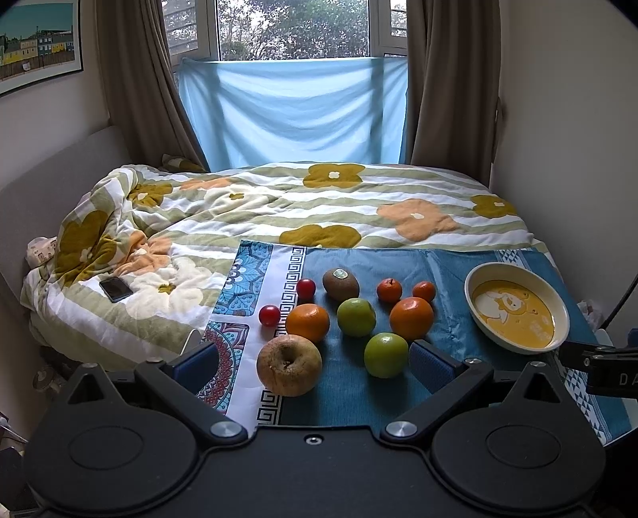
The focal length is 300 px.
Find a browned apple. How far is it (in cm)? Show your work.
Position in the image: (289, 362)
Opposite edges: (256, 365), (322, 365)
Span in the image = 322 - 256 = 66 px
True span ≈ 7.2 cm
Distance from the camera = focal length * true span / span in the image = 300 * 7.2 / 66 = 32.7 cm
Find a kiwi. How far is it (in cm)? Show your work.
Position in the image: (339, 283)
Opposite edges: (325, 289), (356, 279)
Span in the image = sqrt((356 - 325)^2 + (289 - 279)^2) = 33 px
True span ≈ 5.0 cm
Distance from the camera = focal length * true span / span in the image = 300 * 5.0 / 33 = 45.5 cm
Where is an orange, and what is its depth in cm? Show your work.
Position in the image: (309, 320)
Opposite edges: (288, 314), (328, 328)
Span in the image = sqrt((328 - 288)^2 + (328 - 314)^2) = 42 px
True span ≈ 5.6 cm
Distance from the camera = focal length * true span / span in the image = 300 * 5.6 / 42 = 40.0 cm
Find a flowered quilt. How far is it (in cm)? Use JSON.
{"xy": [169, 232], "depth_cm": 102.7}
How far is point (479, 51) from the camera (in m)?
1.041
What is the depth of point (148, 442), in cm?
5.1
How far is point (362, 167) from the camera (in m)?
1.341
